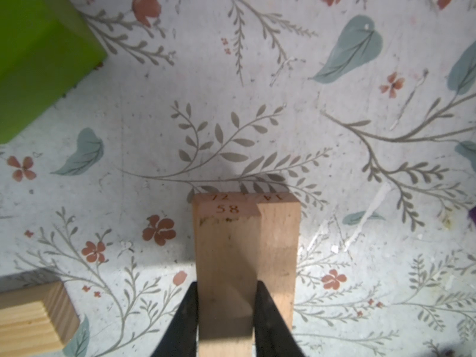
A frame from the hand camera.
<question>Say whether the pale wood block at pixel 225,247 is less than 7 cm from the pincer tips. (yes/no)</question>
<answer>Yes</answer>
